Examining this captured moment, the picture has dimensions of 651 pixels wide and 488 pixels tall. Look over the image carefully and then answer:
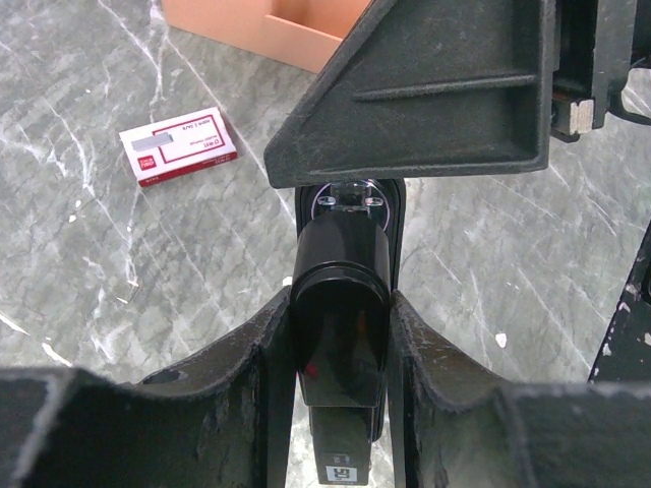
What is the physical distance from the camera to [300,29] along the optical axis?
1.053 ft

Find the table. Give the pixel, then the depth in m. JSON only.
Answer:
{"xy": [56, 254], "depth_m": 0.290}

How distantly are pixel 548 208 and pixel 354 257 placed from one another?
0.963 ft

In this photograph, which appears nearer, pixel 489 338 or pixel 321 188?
pixel 321 188

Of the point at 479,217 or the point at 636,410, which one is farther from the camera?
the point at 479,217

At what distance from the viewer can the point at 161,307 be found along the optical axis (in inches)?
11.33

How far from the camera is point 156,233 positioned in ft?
0.990

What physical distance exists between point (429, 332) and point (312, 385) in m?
0.046

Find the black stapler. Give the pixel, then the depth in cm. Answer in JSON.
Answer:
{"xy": [339, 259], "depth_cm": 11.7}

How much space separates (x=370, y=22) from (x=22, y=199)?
0.279m

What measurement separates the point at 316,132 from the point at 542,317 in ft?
0.883

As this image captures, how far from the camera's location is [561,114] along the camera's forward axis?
0.389 ft

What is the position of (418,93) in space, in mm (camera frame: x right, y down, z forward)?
(26, -41, 118)

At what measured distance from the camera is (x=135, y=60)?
0.340 meters

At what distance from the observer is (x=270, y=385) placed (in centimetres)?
10.1

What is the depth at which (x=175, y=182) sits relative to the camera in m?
0.315

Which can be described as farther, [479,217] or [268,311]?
[479,217]

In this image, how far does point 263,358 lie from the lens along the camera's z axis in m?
0.095

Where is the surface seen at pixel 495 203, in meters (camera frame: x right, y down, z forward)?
(0.138, -0.032, 0.344)
